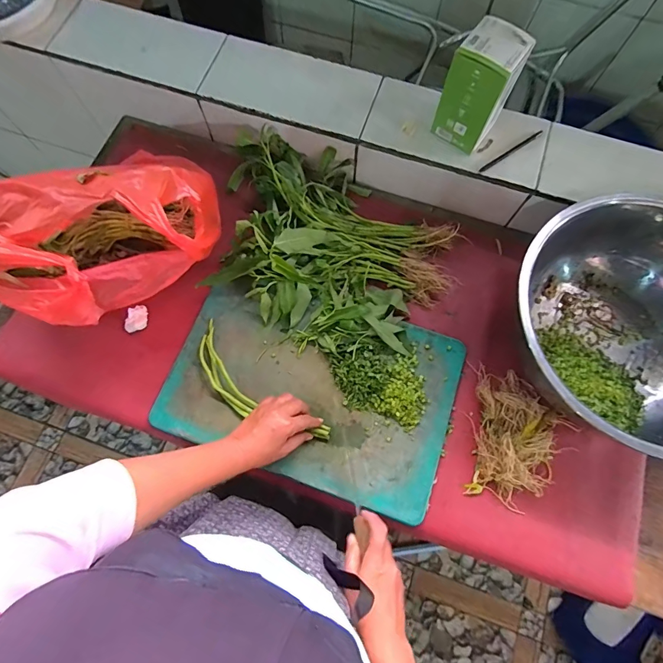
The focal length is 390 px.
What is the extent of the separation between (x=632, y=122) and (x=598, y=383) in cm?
135.8

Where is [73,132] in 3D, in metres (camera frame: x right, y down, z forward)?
(-0.713, -0.551, 1.073)

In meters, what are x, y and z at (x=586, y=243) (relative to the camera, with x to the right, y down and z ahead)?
(0.388, -0.134, 0.591)

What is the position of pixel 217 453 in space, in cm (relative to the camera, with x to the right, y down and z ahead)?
(-13.9, 14.9, 47.5)

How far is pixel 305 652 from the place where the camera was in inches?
8.90

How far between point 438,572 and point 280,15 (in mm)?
2101

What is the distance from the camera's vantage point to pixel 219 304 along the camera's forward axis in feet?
2.191

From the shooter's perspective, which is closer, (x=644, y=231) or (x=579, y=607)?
(x=644, y=231)

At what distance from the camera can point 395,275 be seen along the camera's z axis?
2.196 feet

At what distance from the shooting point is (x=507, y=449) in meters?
0.576

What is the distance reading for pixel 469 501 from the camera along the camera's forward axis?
1.910 ft

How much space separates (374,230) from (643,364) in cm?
50.5

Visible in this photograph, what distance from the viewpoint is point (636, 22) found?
3.794 feet

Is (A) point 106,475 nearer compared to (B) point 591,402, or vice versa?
(A) point 106,475

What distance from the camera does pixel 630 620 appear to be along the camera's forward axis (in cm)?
109.3

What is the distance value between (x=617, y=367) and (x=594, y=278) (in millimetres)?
164

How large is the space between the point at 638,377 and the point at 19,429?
165.7 centimetres

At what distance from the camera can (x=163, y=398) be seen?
61.4 cm

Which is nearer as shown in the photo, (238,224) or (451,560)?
(238,224)

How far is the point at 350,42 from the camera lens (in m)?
1.551

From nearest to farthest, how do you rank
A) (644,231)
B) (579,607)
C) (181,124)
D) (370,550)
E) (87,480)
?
1. (87,480)
2. (370,550)
3. (644,231)
4. (181,124)
5. (579,607)

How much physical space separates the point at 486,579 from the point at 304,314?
3.484 ft

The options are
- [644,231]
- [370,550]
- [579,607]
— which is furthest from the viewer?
[579,607]
